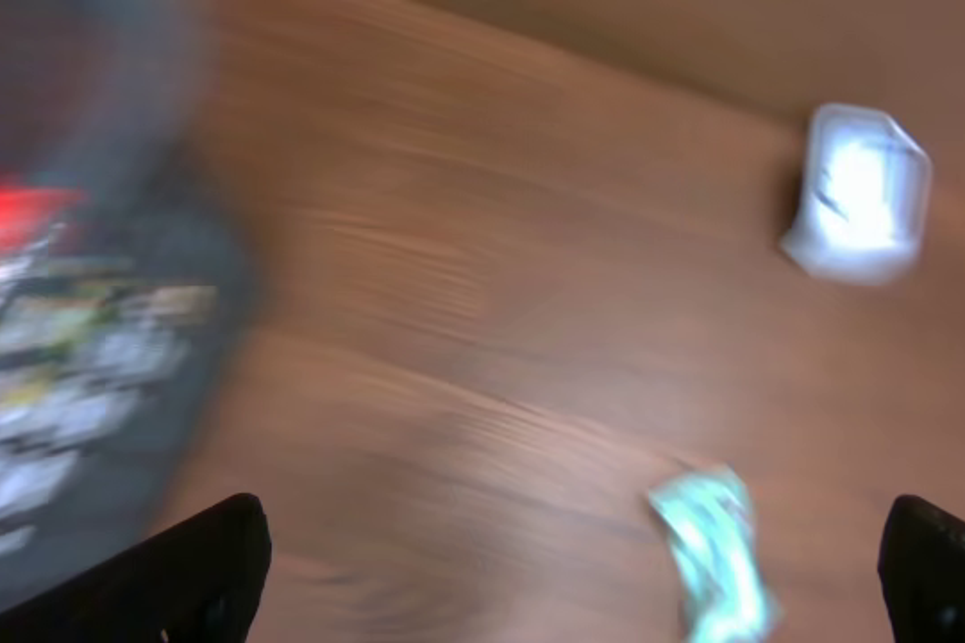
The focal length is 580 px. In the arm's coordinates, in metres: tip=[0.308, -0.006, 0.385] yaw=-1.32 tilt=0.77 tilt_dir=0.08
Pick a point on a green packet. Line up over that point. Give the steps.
Green packet: at (703, 506)
Where the gripper would land: (479, 505)
Error right in the picture ~ 0.190 m
Error up in the picture ~ 0.002 m
Picture right, in the arm's axes = (cos(yaw), sin(yaw)) = (cos(-1.32), sin(-1.32)) = (0.248, -0.969)
Picture up, in the arm's axes = (-sin(yaw), cos(yaw)) = (0.969, 0.248)
Move = error right * picture right + error up * picture up = 0.190 * (0.248, -0.969) + 0.002 * (0.969, 0.248) = (0.049, -0.184) m
Goal = tip + move = (0.308, -0.006) + (0.049, -0.184) = (0.357, -0.190) m
Length of the move = sqrt(0.049**2 + (-0.184)**2) = 0.190 m
Already lined up (within 0.02 m)? 0.190 >= 0.02, so no
